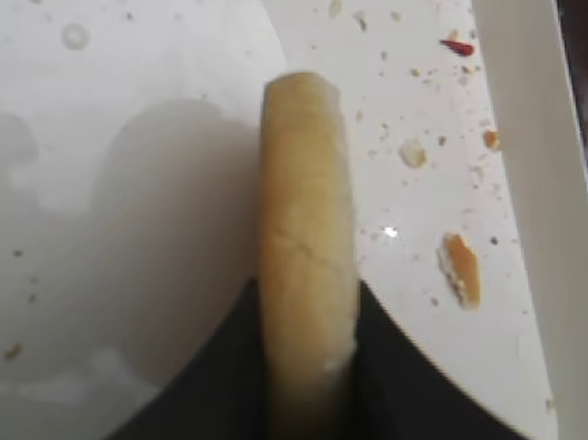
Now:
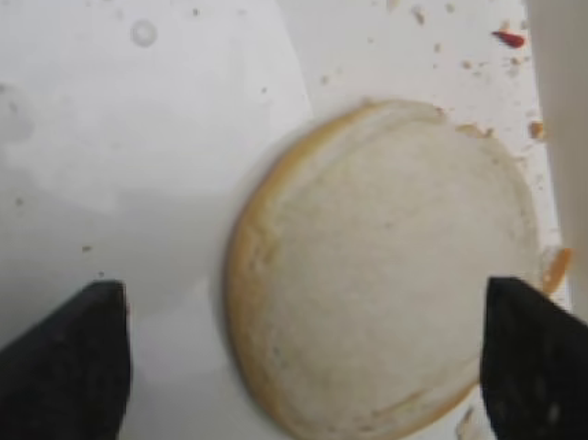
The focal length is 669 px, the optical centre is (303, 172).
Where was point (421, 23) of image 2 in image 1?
[364, 30]
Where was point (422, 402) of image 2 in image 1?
hidden
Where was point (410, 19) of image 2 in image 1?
[354, 26]
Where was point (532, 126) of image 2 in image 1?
[486, 135]
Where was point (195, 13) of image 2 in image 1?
[129, 17]
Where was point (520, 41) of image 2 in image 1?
[469, 50]
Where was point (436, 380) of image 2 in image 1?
hidden
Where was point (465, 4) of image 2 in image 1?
[411, 13]
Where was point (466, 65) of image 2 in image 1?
[415, 73]
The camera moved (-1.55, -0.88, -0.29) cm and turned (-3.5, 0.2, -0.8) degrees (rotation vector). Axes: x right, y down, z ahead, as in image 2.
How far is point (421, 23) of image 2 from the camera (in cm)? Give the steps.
Match in image 1: (364, 30)
Lens distortion: small
Corrected for the turn = (364, 30) rotated by (3.5, -0.2, 0.8) degrees = (365, -12)
Disparity in x = 365 − 421 = -56 px
Pixels from centre = 365 − 303 = 62 px
Depth = (focal length × move right − pixels from centre × move ahead) / disparity = (669 × (-1.55) − 62 × (-0.29)) / (-56) = (-1036.95 − (-17.98)) / (-56) = -1018.97 / (-56) = 18.2 cm
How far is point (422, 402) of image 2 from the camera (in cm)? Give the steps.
Match in image 1: hidden, so can't triangulate
Estimated depth ≈ 18.7 cm
